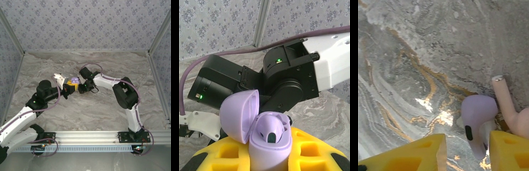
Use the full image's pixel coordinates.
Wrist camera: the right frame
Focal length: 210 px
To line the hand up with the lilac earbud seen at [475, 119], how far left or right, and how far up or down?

0.4 cm right, 1.1 cm up

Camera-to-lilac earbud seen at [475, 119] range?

around 9.1 cm

